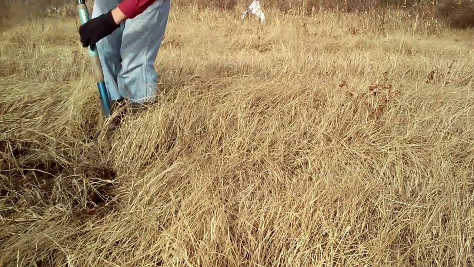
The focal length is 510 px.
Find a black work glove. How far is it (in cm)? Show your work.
Pixel: (97, 29)
Opposite edges: (80, 41), (113, 18)
Apparent span = sqrt((113 - 80)^2 + (41 - 18)^2) = 40 px
Actual span ≈ 16.5 cm
Distance from the camera = focal length * actual span / apparent span = 510 * 16.5 / 40 = 210.4 cm
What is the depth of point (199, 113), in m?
2.408
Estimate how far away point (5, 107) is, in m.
2.349
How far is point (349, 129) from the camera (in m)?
2.432
